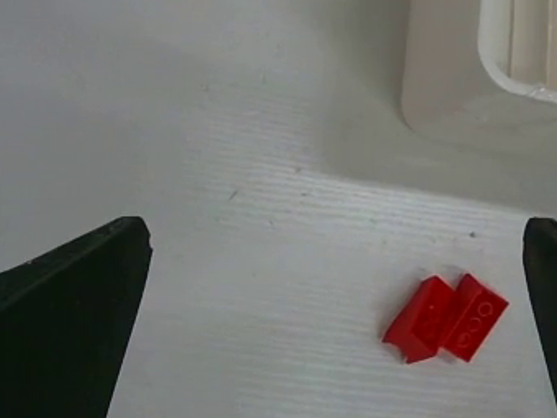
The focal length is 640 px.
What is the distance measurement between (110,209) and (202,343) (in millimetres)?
61

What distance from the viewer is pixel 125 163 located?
0.255 meters

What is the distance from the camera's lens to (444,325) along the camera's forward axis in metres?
0.264

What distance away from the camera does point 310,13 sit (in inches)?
10.94

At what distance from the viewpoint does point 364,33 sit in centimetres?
28.3

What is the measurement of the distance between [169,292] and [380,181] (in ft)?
0.323

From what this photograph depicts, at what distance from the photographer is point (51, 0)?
0.834 feet

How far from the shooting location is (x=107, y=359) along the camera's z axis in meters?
0.138

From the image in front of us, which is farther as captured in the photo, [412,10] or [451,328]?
[412,10]

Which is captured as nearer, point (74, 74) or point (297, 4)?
point (74, 74)

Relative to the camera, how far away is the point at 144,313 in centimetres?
25.1

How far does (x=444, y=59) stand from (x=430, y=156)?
0.219ft

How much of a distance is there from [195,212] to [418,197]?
0.097 metres

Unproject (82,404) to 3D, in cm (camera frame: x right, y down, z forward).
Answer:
(-3.5, 3.5, 12.6)

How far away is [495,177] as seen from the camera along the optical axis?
290mm

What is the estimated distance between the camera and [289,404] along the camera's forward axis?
259mm

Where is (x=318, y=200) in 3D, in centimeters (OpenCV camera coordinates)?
(1.7, -0.4, 27.0)

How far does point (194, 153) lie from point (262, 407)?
10.3 centimetres

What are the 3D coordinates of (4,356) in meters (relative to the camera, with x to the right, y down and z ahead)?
(-0.039, 0.021, 0.099)

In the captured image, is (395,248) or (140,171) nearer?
(140,171)

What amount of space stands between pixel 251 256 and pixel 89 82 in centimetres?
9.2
